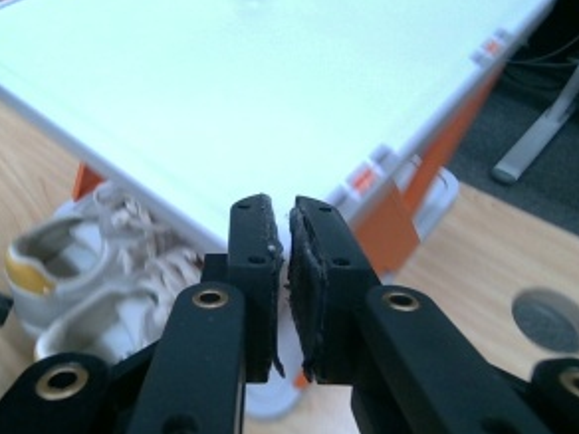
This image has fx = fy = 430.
> How far from the camera would you say the point at (552, 320) is (cm)? A rough figure will do. Leave out the unit.
31
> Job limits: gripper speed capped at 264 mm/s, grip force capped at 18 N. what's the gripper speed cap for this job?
264 mm/s
> Camera-to-point at (108, 145) range (cm)? A rough figure will do. Leave out the unit.
16
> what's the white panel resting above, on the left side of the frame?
a pair of lace-up sneakers
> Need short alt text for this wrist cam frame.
Black gripper over a tilted white panel
> How far into the scene is the point at (30, 151), counting from the camera (cm)? A rough figure will do. Leave out the unit.
39
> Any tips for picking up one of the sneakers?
Pinch it by the heel collar and keep the loose laces clear of the jaws.
